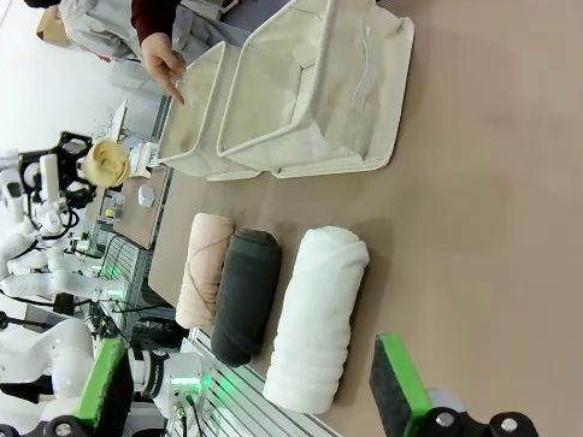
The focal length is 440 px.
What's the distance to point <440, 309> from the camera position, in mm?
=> 412 mm.
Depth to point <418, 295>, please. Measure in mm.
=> 440 mm.
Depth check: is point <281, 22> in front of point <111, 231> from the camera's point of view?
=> Yes.
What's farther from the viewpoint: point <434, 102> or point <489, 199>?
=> Point <434, 102>.
